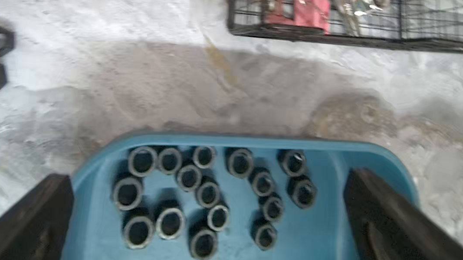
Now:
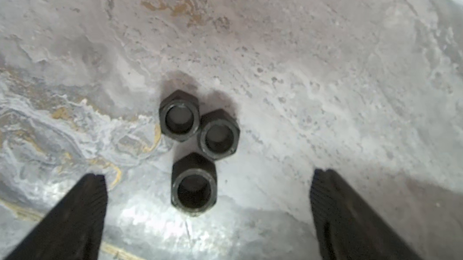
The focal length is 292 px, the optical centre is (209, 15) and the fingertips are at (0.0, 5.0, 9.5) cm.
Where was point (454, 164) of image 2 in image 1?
[174, 27]
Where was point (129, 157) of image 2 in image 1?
out of view
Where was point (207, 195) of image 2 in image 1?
out of view
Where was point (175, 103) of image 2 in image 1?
out of view
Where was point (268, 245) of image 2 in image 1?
[60, 111]
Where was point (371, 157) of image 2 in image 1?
[118, 35]
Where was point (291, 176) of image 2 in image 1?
[65, 60]
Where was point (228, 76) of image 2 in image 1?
[2, 5]
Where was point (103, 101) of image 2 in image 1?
out of view
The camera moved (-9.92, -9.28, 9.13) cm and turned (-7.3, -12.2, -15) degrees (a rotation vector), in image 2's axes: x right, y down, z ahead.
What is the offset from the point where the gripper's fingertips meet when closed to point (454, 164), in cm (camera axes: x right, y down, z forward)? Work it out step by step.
In image 1: (174, 27)
Lens distortion: small
Without the rotation = (174, 27) rotated by (7.3, 12.2, 15) degrees = (239, -11)
Shift in x = 239 - 454 = -215 px
Pixels from centre = 239 - 209 = 30 px
Depth = (focal length * move right - pixels from centre * move ahead) / shift = (292 * (-9.92) - 30 * 9.13) / (-215) = (-2896.64 - 273.9) / (-215) = -3170.54 / (-215) = 14.7 cm
Right of the camera ≈ 12.4 cm
Down from the camera ≈ 7.0 cm
Offset = (right, down, depth) - fingertips = (12.4, 7.0, 14.7) - (0.0, 5.0, 9.5) = (12.4, 2.0, 5.2) cm
Between the fingers? no
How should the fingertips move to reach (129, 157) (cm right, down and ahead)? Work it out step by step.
In image 1: out of view, so can't triangulate
Depth by eye ≈ 13.5 cm
Right of the camera ≈ -3.7 cm
Down from the camera ≈ 6.1 cm
Offset = (right, down, depth) - fingertips = (-3.7, 6.1, 13.5) - (0.0, 5.0, 9.5) = (-3.7, 1.1, 4.0) cm
Between the fingers? no
